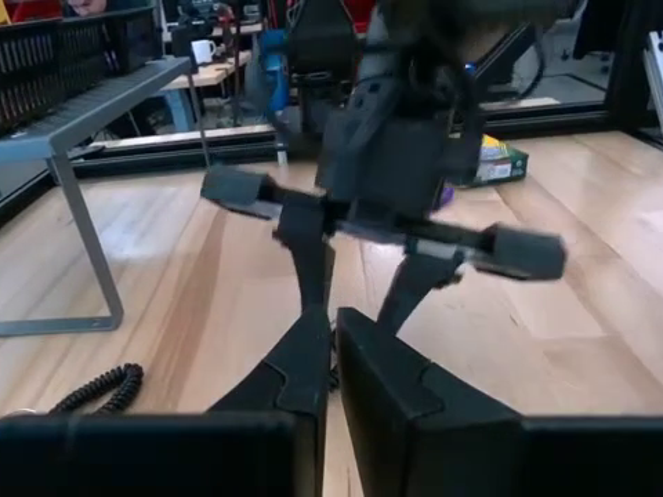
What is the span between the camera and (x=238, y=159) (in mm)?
577

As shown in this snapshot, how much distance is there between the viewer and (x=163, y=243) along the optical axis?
40.4 cm

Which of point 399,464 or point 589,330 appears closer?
point 399,464

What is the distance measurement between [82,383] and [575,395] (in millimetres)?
274

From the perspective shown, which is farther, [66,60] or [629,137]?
[629,137]

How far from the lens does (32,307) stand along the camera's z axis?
0.328 metres

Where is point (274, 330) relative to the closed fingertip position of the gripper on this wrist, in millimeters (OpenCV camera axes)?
(-38, 34, 180)

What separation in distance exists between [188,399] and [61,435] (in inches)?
9.02

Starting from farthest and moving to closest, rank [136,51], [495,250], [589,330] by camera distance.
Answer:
1. [136,51]
2. [589,330]
3. [495,250]

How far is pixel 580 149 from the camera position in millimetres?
527

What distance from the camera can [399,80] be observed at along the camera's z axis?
208 mm

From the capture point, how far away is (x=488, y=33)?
6.91 inches

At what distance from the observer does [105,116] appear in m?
0.297

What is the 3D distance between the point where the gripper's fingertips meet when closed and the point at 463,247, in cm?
13.2

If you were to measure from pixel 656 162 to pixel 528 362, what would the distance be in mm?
349

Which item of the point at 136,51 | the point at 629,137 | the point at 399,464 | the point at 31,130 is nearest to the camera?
the point at 399,464

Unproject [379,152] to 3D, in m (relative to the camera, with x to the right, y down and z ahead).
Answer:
(0.019, -0.040, 0.189)

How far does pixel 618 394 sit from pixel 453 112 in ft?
0.531

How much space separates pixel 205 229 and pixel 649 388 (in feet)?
1.144

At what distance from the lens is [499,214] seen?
0.406 m

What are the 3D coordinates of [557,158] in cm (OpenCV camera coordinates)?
(24.6, -9.9, 51.1)

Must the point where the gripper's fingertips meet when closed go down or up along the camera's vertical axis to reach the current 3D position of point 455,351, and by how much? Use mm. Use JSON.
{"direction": "down", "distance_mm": 40}

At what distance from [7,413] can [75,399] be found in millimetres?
45

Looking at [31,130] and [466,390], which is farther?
[31,130]

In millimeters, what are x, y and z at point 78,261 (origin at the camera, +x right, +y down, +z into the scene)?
(-230, 12, 386)

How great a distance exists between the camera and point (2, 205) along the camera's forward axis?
0.472 meters

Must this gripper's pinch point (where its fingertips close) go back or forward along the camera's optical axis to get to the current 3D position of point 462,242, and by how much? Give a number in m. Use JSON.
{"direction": "forward", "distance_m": 0.116}
